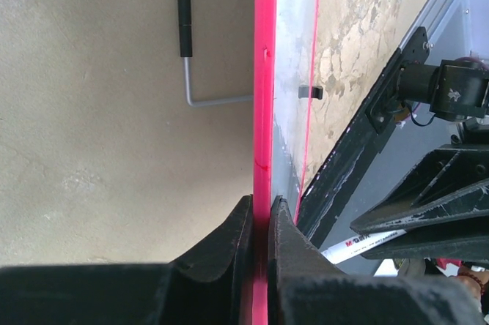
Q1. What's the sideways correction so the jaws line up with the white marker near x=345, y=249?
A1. Roughly 0.046m right.

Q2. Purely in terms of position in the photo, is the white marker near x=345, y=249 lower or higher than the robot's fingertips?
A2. The white marker near x=345, y=249 is lower in the photo.

